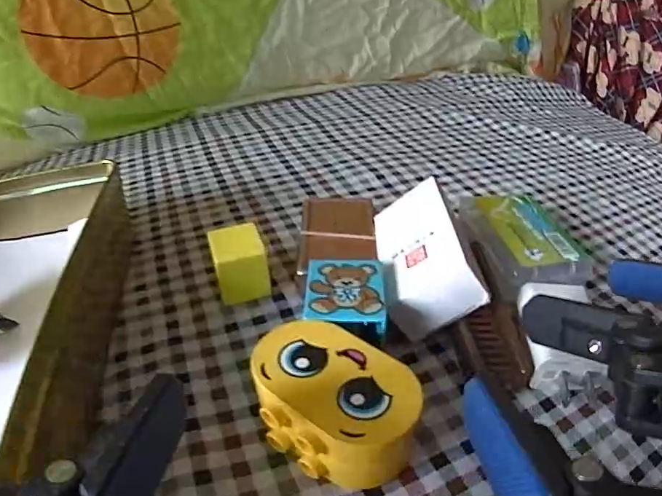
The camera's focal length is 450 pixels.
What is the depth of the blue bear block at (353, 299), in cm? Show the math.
Physical size: about 3.3 cm
Edges: (304, 293), (386, 304)
Apparent size = sqrt((386 - 304)^2 + (304 - 293)^2) = 83 px
Distance from the camera = focal length * physical size / apparent size = 450 * 3.3 / 83 = 17.9 cm
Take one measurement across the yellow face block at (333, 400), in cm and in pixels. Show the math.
Physical size: about 4.6 cm
Edges: (299, 460), (366, 344)
Apparent size = sqrt((366 - 299)^2 + (460 - 344)^2) = 134 px
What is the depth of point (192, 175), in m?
0.346
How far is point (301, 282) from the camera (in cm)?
21.3
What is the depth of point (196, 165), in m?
0.360
